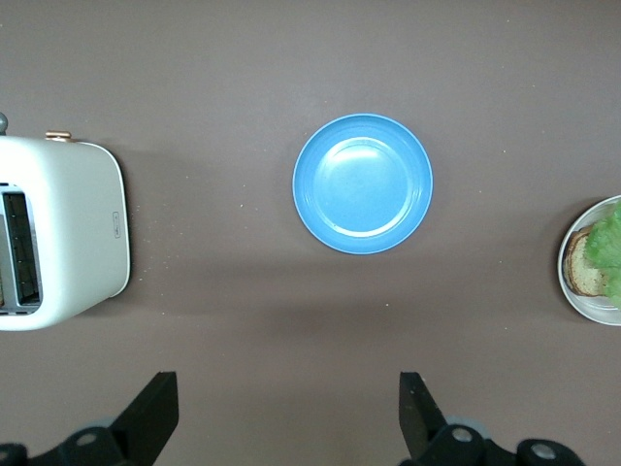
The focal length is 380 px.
the toaster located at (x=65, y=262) camera range = 43 centimeters.
approach-axis distance from the gripper tips to the blue plate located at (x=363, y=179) = 39 centimeters.
the blue plate offset left or right of the gripper = Right: 8 centimeters.
alignment offset from the gripper's centerline to the toaster = Left: 28 centimeters and up: 1 centimeter.
